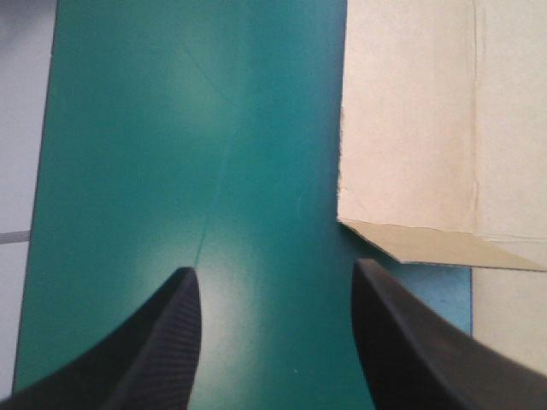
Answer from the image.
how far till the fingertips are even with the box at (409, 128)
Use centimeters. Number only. 22.0
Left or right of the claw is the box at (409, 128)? right
